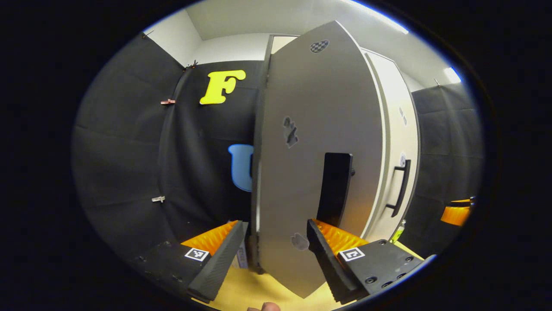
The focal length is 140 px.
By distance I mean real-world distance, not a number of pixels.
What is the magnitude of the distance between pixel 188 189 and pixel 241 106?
2.424 ft

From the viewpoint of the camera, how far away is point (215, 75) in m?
0.82

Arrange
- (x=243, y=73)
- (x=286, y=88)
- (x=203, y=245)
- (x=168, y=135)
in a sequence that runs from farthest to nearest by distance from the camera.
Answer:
(x=243, y=73) > (x=168, y=135) > (x=286, y=88) > (x=203, y=245)

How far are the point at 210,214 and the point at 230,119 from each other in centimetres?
76.1

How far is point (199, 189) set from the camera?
806mm

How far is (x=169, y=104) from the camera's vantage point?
2.291ft

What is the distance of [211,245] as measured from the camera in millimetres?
79

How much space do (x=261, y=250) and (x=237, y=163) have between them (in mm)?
614

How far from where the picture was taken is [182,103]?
758 mm

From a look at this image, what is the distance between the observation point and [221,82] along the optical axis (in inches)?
32.69

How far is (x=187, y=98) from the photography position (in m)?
0.78

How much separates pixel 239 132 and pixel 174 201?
70.6 centimetres

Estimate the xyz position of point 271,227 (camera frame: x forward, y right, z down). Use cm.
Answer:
(33.5, -1.1, 22.0)

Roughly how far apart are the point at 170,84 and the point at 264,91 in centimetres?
88.6

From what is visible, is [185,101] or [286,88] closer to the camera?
[286,88]

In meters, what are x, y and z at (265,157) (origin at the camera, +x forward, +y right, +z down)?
(0.358, -0.025, 0.003)

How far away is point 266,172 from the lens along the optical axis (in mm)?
355

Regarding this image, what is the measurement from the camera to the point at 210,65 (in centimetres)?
81.1

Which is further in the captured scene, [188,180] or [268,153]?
[188,180]

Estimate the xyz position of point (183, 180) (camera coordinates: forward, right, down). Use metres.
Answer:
(0.765, -0.615, 0.181)

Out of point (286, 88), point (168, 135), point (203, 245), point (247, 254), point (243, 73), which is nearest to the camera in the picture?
point (203, 245)

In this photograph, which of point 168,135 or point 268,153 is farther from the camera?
point 168,135

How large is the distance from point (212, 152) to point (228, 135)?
16.3 centimetres
